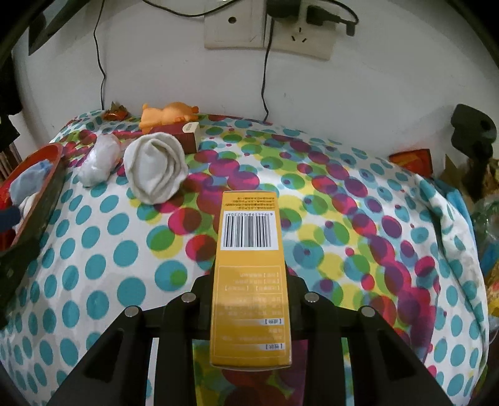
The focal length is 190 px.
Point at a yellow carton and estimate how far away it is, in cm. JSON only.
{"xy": [250, 337], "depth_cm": 5.8}
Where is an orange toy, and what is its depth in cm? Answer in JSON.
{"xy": [177, 111], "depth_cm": 21.0}
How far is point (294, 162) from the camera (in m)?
0.207
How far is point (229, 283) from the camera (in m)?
0.071
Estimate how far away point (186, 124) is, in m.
0.202
